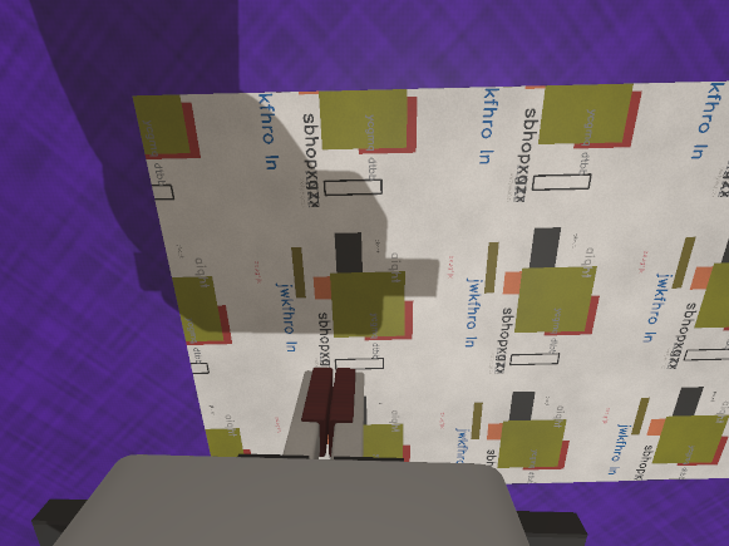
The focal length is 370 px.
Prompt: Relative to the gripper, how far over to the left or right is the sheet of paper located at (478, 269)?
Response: right 2.5 inches

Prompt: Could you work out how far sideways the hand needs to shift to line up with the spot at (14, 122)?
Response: left 5.0 inches

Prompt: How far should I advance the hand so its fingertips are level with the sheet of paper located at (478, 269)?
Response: 1.6 inches

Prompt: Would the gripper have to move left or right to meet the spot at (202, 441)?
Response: left

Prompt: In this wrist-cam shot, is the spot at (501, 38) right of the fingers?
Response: yes

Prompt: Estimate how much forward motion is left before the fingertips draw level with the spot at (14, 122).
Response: 1.5 inches

